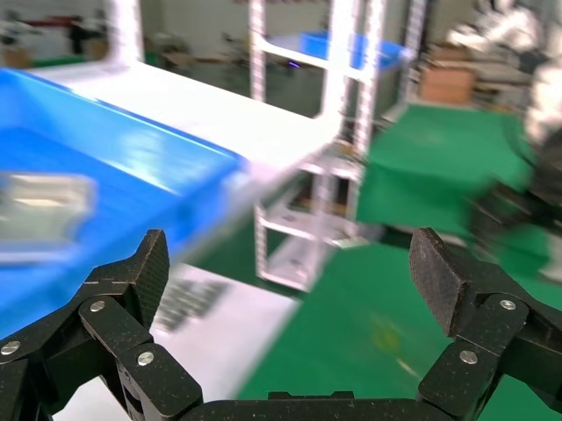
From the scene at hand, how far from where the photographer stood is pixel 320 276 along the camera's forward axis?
69.9 centimetres

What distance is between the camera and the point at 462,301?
12.4 centimetres

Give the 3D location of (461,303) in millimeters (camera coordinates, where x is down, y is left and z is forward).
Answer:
(29, -56, 124)

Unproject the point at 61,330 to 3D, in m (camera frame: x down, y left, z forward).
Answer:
(0.032, 0.059, 0.097)

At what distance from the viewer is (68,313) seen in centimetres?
10.2

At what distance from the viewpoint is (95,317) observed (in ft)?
0.33

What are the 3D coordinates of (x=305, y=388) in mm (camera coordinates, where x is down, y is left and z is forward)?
(241, -31, 516)

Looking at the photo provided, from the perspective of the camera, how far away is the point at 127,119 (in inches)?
14.90

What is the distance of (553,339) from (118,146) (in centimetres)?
39.6

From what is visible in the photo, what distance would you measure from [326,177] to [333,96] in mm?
139

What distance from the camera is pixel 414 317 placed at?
2.098 feet

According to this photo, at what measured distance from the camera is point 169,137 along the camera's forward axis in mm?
361

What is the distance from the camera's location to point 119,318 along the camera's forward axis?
0.322ft

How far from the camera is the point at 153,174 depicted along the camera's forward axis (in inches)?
15.22
